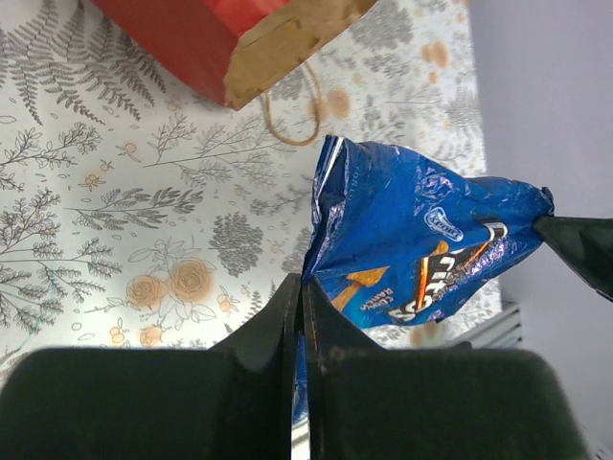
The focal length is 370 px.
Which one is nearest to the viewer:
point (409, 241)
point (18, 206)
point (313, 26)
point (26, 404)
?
point (26, 404)

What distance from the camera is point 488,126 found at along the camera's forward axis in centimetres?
74.9

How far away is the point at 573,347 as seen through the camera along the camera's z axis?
70.7cm

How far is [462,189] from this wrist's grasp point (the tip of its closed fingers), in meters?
0.150

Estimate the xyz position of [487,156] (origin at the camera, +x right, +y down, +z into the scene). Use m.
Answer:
(0.366, -0.161, 0.761)

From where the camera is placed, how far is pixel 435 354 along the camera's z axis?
34mm

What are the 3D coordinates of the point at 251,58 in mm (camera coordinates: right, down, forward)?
(-61, -185, 389)

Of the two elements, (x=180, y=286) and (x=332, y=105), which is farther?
(x=332, y=105)

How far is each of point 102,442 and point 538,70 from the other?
0.841m

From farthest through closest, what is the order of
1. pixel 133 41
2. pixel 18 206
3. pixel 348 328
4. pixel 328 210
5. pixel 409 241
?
pixel 133 41 > pixel 18 206 > pixel 409 241 > pixel 328 210 > pixel 348 328

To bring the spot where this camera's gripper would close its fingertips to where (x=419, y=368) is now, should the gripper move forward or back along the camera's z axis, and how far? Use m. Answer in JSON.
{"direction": "back", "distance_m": 0.116}

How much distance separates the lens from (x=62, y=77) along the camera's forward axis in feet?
0.938

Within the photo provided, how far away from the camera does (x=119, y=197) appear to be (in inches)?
12.10

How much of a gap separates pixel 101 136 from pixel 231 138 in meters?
0.119

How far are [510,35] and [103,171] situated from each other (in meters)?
0.755

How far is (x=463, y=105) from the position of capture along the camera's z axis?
670mm

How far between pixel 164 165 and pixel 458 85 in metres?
0.557

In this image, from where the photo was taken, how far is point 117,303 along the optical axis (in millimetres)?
302

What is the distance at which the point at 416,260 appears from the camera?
0.221m

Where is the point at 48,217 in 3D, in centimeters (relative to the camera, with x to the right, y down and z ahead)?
(-19.6, -1.3, 27.6)

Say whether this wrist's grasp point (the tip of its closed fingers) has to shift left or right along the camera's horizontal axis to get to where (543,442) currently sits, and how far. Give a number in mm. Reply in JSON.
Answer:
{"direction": "right", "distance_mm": 22}

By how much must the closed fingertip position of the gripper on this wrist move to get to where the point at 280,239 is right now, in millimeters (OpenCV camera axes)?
(-28, -14, 257)

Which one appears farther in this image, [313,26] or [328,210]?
[313,26]

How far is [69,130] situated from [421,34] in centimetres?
54.3

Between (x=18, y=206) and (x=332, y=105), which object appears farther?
(x=332, y=105)

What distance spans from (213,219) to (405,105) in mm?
361

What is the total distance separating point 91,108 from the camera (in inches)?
11.70
